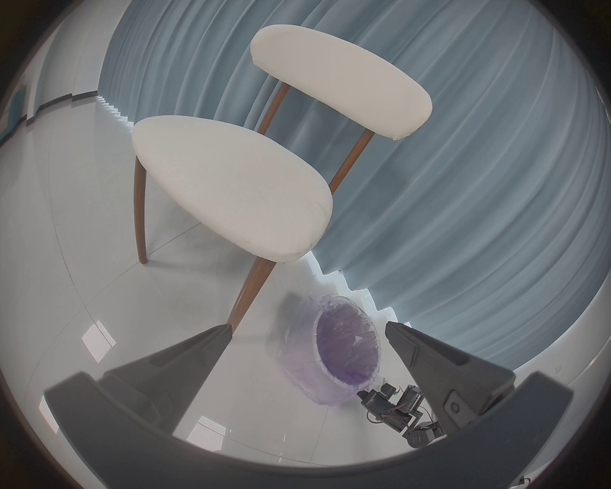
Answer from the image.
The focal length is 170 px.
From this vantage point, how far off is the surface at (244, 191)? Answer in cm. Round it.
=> That's 19 cm.
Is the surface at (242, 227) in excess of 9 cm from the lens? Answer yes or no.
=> yes
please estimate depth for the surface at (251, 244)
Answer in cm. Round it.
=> About 16 cm from the camera.
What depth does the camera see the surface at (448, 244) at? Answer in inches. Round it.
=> The camera is 23 in from the surface at (448, 244).
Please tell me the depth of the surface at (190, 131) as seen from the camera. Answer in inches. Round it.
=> I'd say 9 in.
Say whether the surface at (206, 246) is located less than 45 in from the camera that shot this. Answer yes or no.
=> yes
